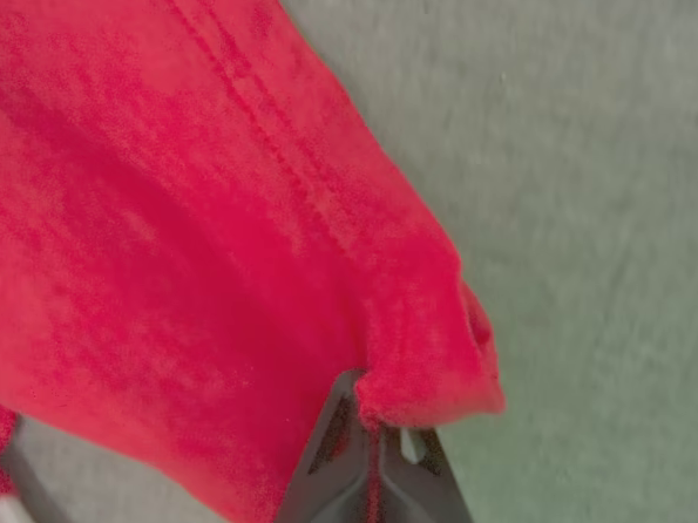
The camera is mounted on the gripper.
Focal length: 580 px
Q: camera distance: the point at <656, 195> less than the point at <22, 463>? Reply YES or NO.
A: YES
Q: Estimate how far from the lens the point at <541, 182> is. (Unit: centimeters) A rough figure will do.
A: 13
Q: Distance from the point at <656, 195> to the point at <22, 463> in centimeters? A rough figure will do.
A: 17
Q: What's the range from the camera to the point at <18, 18> in centimeters? A rough figure will do.
A: 13
Q: How far is the point at <549, 335> from me, looking through this camera in centimeters? A rough figure will do.
A: 13
Q: Please tell me whether the point at <343, 88> or the point at <52, 521> is farther from the camera.
A: point at <52, 521>
